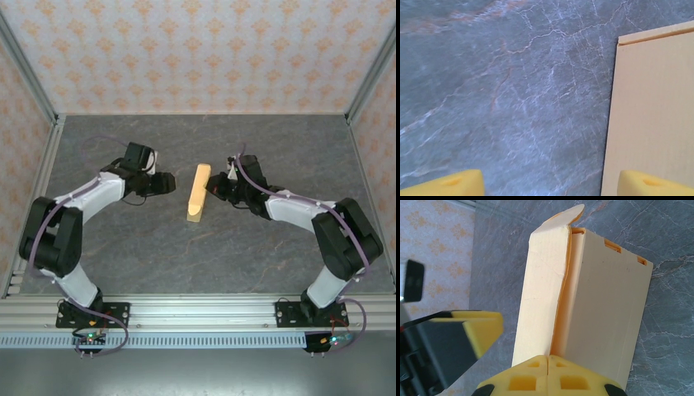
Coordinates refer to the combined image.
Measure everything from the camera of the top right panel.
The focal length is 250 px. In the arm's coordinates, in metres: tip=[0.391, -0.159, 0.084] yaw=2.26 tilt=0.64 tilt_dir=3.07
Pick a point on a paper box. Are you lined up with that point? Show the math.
Paper box: at (681, 121)
Going straight down, the gripper lands at: (500, 144)
Offset right in the image ≈ 0.087 m
Offset up in the image ≈ 0.016 m
Image right, in the arm's axes = (cos(yaw), sin(yaw)) = (cos(2.26), sin(2.26)) = (-0.636, 0.772)
Image up, in the arm's axes = (-sin(yaw), cos(yaw)) = (-0.772, -0.636)
Move = offset right × image right + offset up × image up = 0.087 × (-0.636, 0.772) + 0.016 × (-0.772, -0.636) = (-0.068, 0.057) m
Target = tip + move = (0.391, -0.159) + (-0.068, 0.057) = (0.323, -0.102) m
Length of the move = √((-0.068)² + 0.057²) = 0.089 m
Lined up (within 0.02 m)? 0.089 ≥ 0.02, so no
